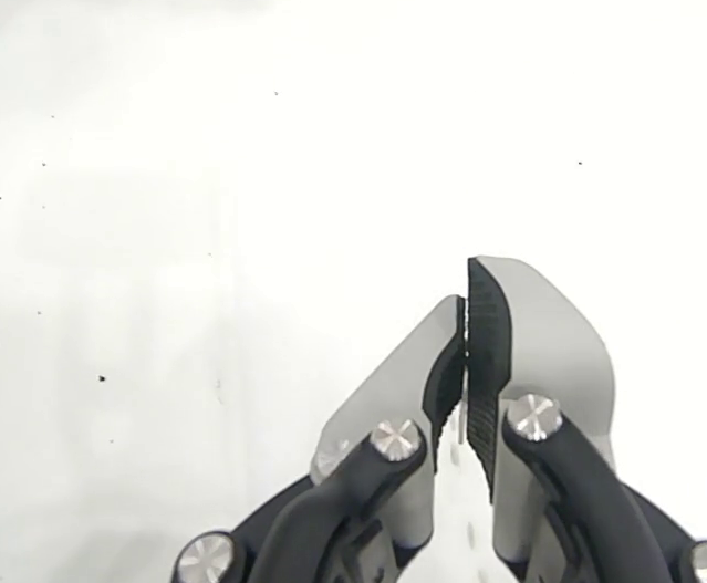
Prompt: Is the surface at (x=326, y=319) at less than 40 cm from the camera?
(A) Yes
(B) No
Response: A

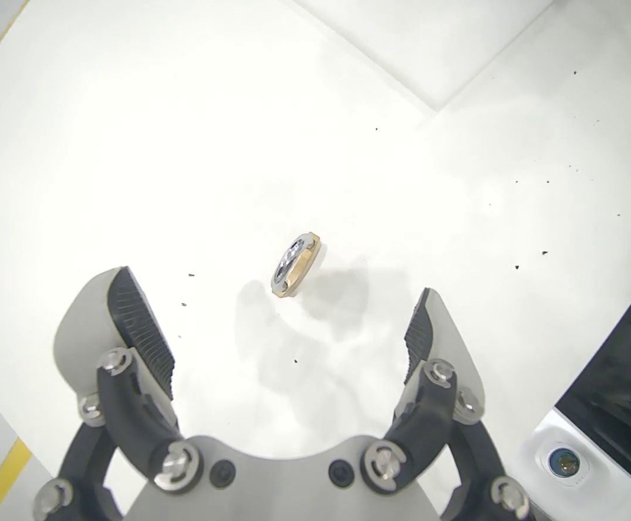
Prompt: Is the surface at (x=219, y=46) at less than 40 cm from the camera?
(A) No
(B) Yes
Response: B

